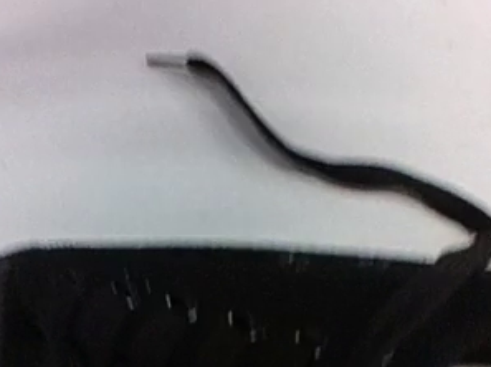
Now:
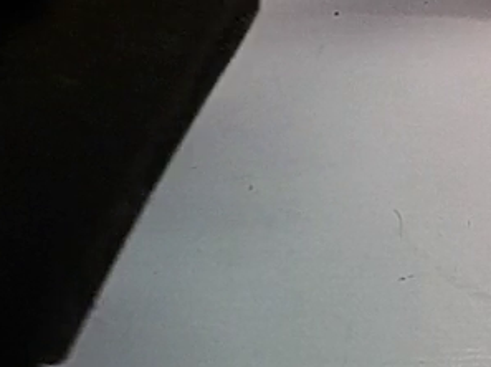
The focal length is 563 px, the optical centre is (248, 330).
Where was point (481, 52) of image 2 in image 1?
out of view
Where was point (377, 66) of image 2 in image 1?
out of view
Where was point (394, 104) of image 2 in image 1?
out of view
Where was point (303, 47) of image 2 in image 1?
out of view
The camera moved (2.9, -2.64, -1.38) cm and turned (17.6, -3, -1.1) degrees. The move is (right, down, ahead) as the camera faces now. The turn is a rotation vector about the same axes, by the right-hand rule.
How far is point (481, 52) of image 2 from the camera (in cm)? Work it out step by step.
Same point in image 1: out of view, so can't triangulate
Estimated depth ≈ 31.0 cm
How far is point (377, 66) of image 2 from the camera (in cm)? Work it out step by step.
Same point in image 1: out of view, so can't triangulate
Estimated depth ≈ 31.2 cm
